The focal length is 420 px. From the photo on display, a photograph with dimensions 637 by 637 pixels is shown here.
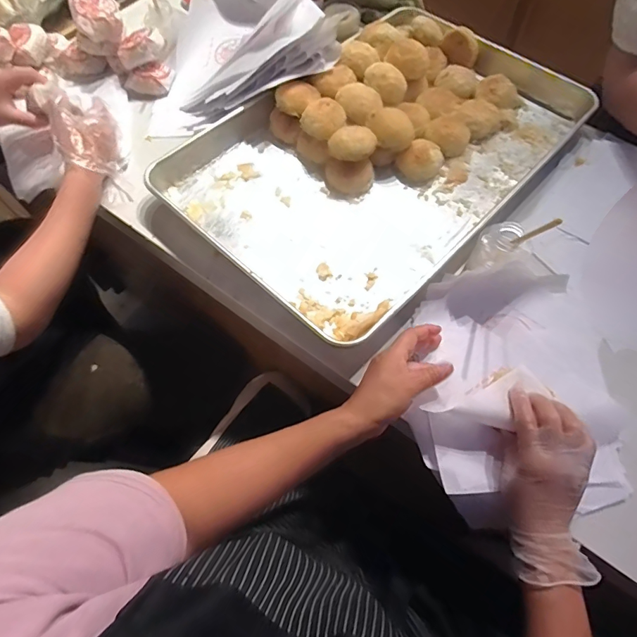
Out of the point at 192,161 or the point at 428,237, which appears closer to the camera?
the point at 428,237

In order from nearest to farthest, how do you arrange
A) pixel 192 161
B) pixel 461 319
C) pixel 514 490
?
pixel 514 490
pixel 461 319
pixel 192 161

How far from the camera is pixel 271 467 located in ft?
1.313

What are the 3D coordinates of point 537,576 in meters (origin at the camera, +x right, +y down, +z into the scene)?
(0.196, 0.231, 0.366)

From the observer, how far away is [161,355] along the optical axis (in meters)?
0.784

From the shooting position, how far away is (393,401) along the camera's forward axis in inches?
16.45

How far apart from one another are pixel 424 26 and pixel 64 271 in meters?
0.693

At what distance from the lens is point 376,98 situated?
620 millimetres

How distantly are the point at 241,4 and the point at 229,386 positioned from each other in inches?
27.03

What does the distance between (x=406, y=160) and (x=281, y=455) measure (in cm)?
45.5

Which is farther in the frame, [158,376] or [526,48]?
[526,48]

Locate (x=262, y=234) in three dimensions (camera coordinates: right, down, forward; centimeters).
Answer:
(-7.9, -11.7, 59.7)

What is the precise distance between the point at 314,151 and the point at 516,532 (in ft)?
1.834

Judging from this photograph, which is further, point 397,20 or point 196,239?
point 397,20

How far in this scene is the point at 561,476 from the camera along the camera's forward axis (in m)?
0.383

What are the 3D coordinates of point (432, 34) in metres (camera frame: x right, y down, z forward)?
(0.195, -0.484, 0.722)

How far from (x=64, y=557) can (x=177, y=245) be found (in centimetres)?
42.8

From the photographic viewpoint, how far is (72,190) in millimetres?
572

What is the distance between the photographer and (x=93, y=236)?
1169mm

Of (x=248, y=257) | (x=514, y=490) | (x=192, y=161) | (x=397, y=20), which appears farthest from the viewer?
(x=397, y=20)

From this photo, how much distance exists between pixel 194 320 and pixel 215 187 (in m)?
0.268

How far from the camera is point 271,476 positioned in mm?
399

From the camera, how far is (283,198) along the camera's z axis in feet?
2.047
